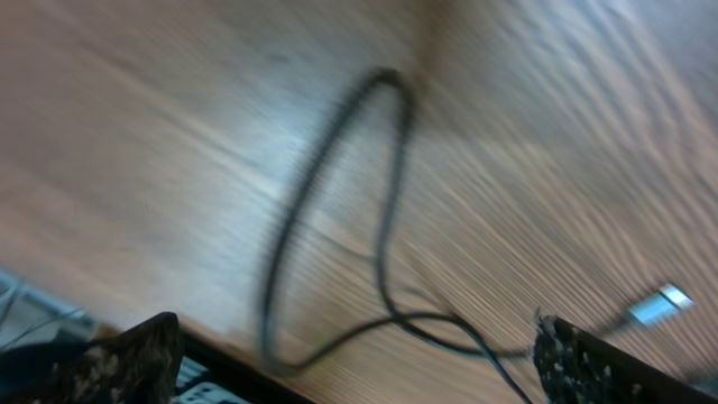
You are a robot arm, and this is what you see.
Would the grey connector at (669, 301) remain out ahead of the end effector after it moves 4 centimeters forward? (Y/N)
Y.
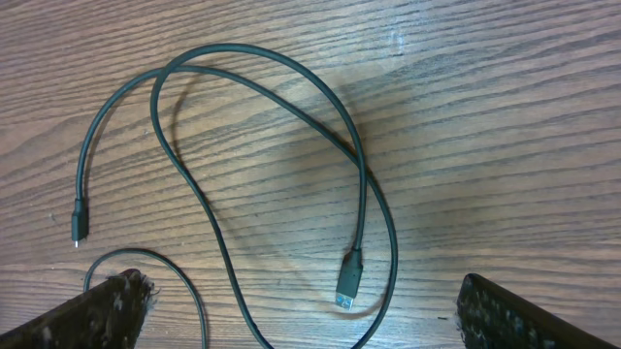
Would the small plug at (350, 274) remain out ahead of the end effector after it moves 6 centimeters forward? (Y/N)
Y.
